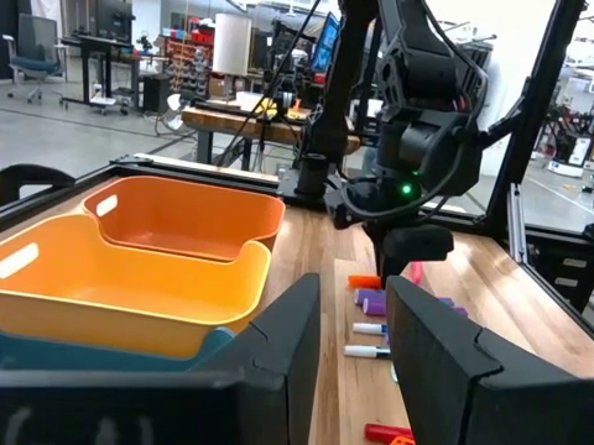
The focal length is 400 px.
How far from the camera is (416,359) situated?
3.13 inches

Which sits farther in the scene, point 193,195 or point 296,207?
point 296,207

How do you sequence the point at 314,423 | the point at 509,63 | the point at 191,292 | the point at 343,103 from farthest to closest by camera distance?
the point at 509,63 > the point at 343,103 > the point at 191,292 > the point at 314,423

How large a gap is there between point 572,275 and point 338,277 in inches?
23.66

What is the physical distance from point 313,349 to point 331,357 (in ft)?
1.077

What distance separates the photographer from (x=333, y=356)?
394mm

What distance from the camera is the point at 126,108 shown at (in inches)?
176.96

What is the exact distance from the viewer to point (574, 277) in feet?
2.673

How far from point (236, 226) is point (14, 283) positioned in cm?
26.9

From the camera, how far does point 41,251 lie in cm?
37.7

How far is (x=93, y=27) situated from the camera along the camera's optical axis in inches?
172.59

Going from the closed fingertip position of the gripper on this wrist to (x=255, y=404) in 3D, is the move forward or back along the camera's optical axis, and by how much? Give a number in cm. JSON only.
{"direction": "back", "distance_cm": 6.9}

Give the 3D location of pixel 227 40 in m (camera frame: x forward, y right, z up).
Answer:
(1.808, -0.309, 0.813)

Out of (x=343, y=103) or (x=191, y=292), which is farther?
(x=343, y=103)

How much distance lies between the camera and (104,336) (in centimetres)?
27.7

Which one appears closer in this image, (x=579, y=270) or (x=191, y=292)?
(x=191, y=292)

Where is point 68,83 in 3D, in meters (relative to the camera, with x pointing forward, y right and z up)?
(5.009, -2.748, 1.681)

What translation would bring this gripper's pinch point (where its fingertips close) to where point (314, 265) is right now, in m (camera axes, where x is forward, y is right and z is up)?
(0.459, 0.008, -0.041)

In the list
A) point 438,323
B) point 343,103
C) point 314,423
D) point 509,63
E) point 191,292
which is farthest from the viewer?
point 509,63

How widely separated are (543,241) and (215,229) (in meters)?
0.666

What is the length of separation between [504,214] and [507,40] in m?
3.970

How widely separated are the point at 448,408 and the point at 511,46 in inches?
184.50

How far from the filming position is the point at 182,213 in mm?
572

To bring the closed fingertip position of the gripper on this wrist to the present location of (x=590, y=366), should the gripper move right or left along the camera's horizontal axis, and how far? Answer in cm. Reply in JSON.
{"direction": "right", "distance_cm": 30.6}

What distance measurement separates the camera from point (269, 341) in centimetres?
6.8

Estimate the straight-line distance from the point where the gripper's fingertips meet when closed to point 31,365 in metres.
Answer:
0.270

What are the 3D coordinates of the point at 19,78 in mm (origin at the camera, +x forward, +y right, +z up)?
(4636, -3073, 1599)
